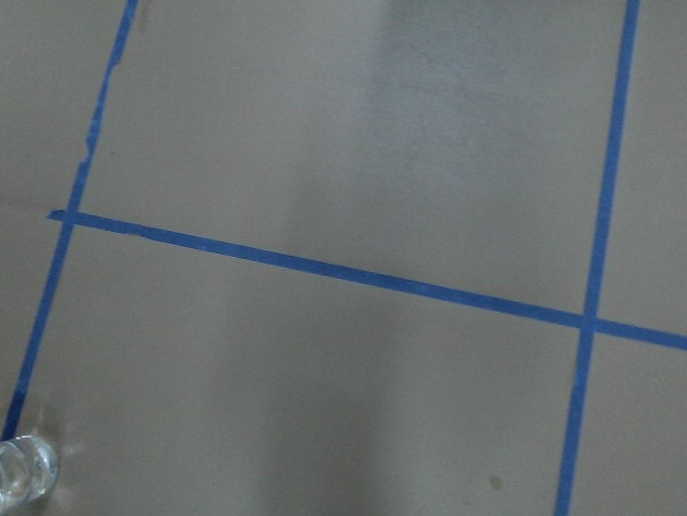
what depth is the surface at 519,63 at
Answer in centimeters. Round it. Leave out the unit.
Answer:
39
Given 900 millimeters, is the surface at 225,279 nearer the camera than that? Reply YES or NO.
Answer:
YES.
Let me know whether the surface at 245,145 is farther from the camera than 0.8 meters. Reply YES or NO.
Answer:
NO.
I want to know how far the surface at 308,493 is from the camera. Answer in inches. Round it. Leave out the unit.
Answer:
14
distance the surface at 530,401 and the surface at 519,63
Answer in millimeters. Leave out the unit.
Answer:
255
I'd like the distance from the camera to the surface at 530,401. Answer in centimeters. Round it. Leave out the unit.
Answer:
36
